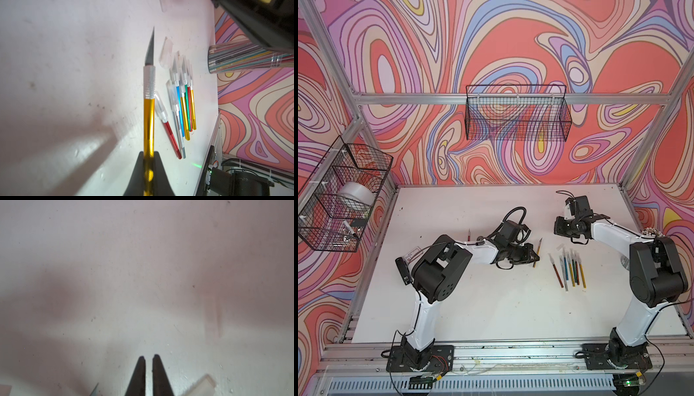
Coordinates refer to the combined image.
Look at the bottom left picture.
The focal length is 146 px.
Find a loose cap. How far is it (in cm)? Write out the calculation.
Pixel: (199, 390)
Endpoints: (184, 392), (214, 392)
Size in the image = 214 - 184 = 30 px
Actual size ≈ 2.9 cm
Depth = focal length × actual size / size in the image = 146 × 2.9 / 30 = 14.1 cm
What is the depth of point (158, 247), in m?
0.166
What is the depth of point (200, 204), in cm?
15.4
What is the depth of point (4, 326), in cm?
25.4
